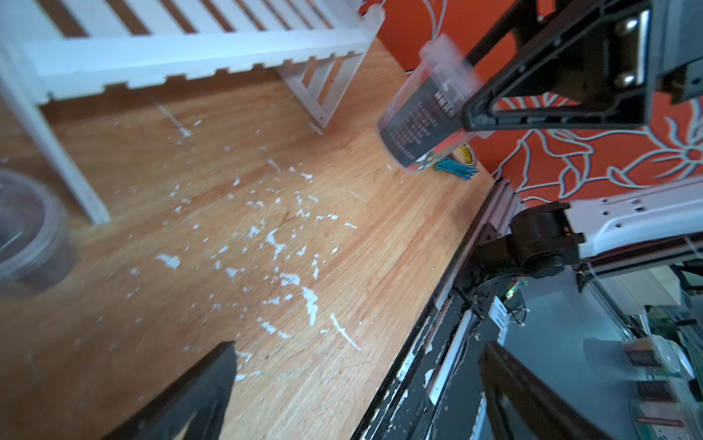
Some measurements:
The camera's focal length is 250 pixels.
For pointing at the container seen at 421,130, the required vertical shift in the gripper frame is up.
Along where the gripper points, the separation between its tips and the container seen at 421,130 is 11.4 centimeters.
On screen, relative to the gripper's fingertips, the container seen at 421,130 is higher.
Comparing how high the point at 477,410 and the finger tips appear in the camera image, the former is lower.
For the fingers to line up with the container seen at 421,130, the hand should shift 4.6 centimeters to the right.
